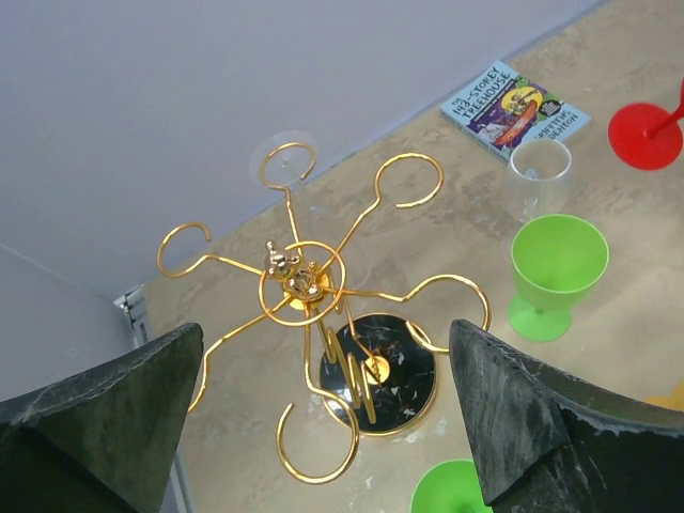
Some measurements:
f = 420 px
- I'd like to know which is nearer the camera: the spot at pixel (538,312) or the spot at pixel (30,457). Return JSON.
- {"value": "spot at pixel (30,457)"}
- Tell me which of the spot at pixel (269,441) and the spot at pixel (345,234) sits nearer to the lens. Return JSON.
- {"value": "spot at pixel (269,441)"}
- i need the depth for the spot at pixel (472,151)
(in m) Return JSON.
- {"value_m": 0.674}
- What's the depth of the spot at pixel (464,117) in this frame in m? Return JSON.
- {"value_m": 0.689}
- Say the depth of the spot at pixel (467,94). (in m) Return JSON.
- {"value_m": 0.707}
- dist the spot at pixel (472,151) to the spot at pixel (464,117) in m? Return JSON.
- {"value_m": 0.063}
